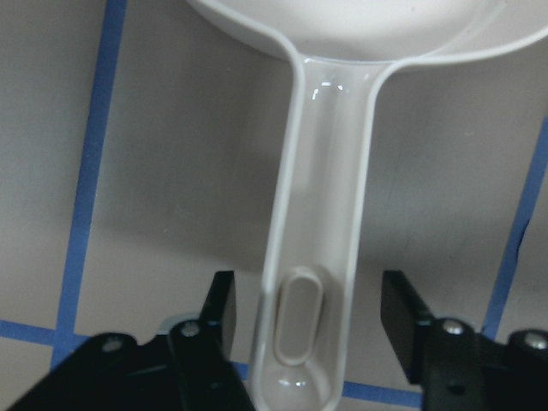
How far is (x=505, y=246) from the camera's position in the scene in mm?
221

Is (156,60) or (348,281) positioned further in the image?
(156,60)

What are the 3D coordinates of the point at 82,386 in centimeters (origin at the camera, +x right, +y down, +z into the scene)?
(-4.2, 3.9, 8.5)

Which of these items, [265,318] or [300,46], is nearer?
[265,318]

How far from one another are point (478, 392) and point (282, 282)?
0.09 meters

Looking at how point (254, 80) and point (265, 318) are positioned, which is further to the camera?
point (254, 80)

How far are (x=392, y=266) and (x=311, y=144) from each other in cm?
9.0

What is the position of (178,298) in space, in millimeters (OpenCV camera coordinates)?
(-52, 50, 209)

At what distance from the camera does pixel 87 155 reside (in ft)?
0.67

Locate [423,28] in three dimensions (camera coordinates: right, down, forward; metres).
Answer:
(0.076, -0.092, 0.207)

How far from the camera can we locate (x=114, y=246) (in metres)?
0.21

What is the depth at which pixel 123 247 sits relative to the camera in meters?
0.21

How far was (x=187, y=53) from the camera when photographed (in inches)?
8.07

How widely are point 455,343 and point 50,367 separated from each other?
0.20 metres

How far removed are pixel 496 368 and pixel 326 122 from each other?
0.365ft

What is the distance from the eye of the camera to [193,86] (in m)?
0.21

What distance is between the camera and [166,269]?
0.21m

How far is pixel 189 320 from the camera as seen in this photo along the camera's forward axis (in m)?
0.11

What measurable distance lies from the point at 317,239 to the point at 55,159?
0.462 feet

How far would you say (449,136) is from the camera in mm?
217

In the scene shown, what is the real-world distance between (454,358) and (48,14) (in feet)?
0.76
